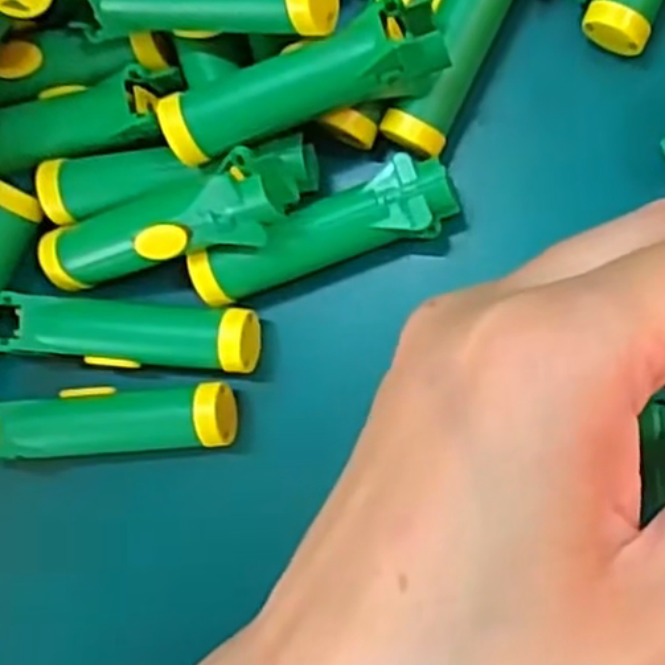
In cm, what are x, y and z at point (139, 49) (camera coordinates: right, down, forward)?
(-5.4, -8.3, 28.7)

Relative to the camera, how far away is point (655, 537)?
0.132 m

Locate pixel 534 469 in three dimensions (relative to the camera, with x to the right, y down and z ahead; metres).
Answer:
(0.029, 0.019, 0.119)

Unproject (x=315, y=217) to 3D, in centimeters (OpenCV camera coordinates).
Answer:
(-0.3, -3.3, 26.9)

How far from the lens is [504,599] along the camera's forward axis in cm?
12.0

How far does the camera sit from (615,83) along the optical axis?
0.874ft

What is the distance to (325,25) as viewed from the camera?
253 millimetres

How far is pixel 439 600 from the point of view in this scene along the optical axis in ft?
0.405

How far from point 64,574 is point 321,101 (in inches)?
9.90

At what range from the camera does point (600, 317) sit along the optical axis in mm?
125

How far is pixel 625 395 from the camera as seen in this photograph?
0.409ft

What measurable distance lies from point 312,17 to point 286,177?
43mm

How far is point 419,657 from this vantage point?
0.124m

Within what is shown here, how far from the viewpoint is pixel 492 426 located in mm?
122

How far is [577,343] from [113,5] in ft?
0.657
